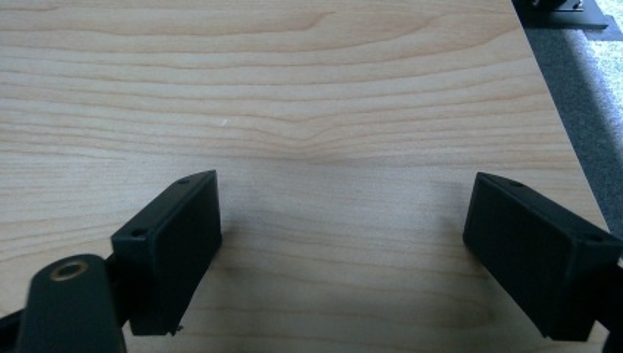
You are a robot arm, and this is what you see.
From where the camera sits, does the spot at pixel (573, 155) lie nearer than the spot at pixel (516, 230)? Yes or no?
No.
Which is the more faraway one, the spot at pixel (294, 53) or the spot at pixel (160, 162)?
That would be the spot at pixel (294, 53).
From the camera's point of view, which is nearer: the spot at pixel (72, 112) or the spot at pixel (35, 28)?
The spot at pixel (72, 112) is closest.
